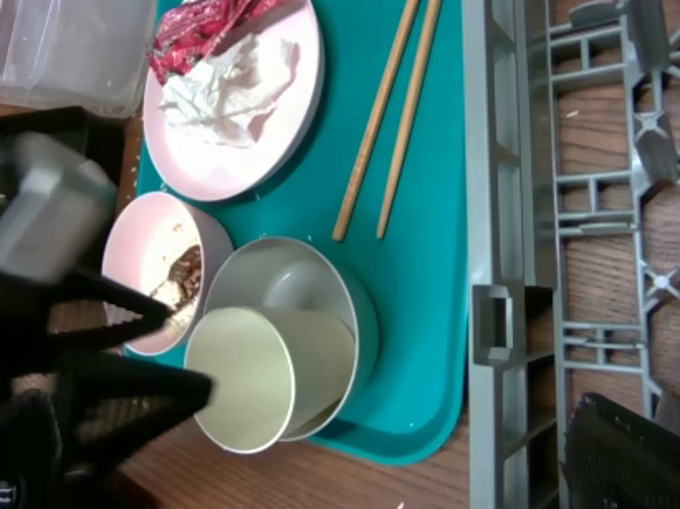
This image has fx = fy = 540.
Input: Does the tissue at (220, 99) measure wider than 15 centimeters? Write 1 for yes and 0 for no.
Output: 0
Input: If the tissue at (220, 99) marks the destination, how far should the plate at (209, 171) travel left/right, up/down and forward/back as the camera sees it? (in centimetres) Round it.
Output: Right: 2 centimeters / up: 5 centimeters / back: 4 centimeters.
